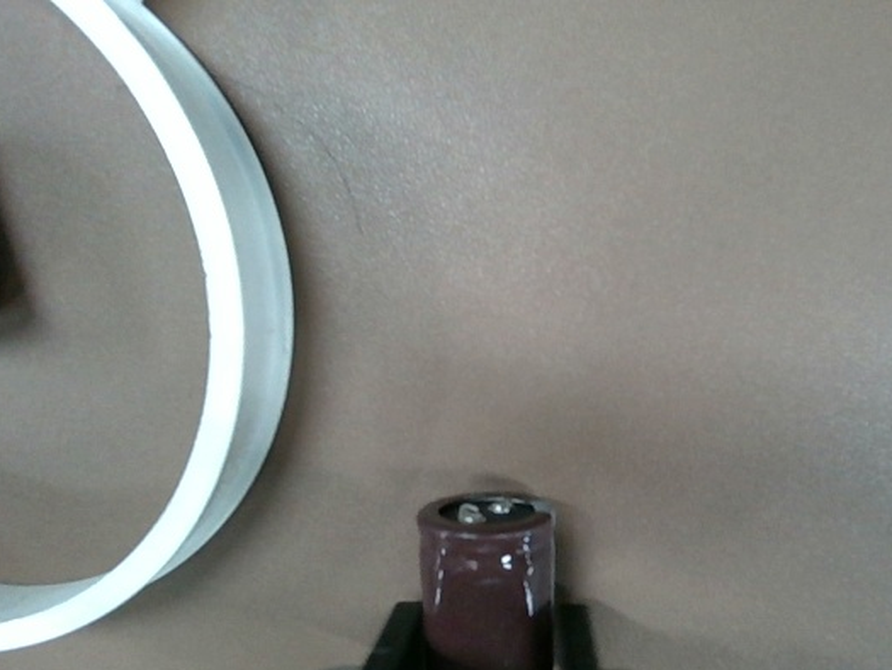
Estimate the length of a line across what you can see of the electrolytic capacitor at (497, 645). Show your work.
Actual size ≈ 2.7 cm
Opposite edges: (429, 645), (553, 645)
Size in the image = 553 − 429 = 124 px
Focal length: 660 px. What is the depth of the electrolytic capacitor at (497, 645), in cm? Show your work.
Distance = focal length × actual size ÷ size in the image = 660 × 2.7 ÷ 124 = 14.4 cm
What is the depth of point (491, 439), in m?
0.155
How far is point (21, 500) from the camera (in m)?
0.170
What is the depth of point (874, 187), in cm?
13.8
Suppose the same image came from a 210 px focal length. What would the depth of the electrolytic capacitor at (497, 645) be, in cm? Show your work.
Distance = focal length × actual size ÷ size in the image = 210 × 2.7 ÷ 124 = 4.6 cm
